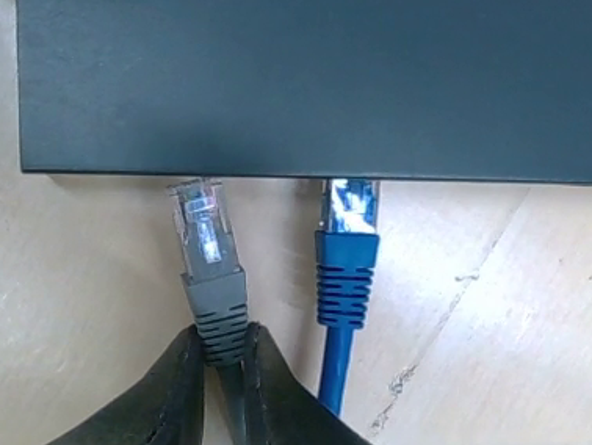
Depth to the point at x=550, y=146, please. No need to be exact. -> I'd estimate 0.14 m.
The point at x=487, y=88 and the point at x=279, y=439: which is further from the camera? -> The point at x=487, y=88 lies farther out.
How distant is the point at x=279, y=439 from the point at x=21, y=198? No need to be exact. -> That's roughly 0.10 m.
